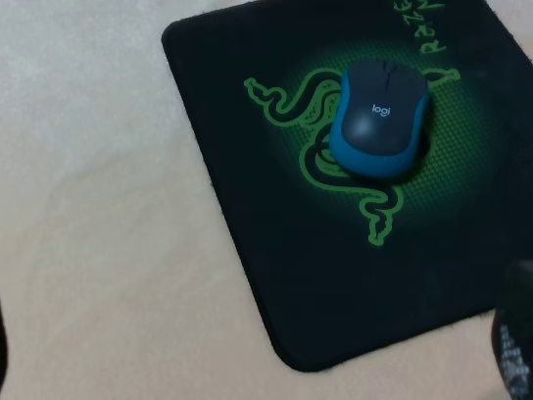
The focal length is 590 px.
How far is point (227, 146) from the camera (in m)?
0.403
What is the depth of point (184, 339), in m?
0.341
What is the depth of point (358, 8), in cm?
46.4
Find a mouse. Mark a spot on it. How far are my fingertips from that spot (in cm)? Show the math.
Where the fingertips would meet: pixel (241, 312), depth ≈ 12.4 cm
Mouse: pixel (383, 100), depth ≈ 37.5 cm
Ahead = object depth - fingertip depth = 37.5 - 12.4 = 25.1 cm
Right of the fingertips ≈ 9.6 cm
Down from the fingertips ≈ -7.3 cm
Total distance = √(ahead² + right² + down²) = √(25.1² + 9.6² + (-7.3)²) = 27.8 cm
